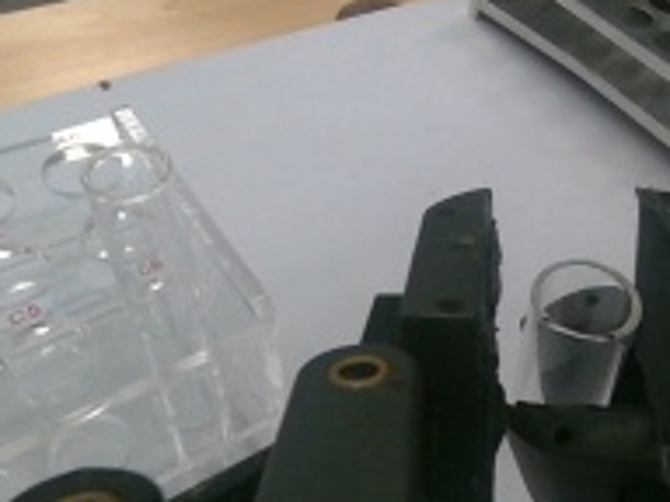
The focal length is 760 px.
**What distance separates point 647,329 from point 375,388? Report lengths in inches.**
1.7

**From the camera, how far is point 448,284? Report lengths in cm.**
8.3

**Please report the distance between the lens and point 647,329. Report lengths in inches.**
3.6

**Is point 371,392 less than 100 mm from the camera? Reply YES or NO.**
YES

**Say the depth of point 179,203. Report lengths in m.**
0.187

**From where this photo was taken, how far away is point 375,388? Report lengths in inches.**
2.7

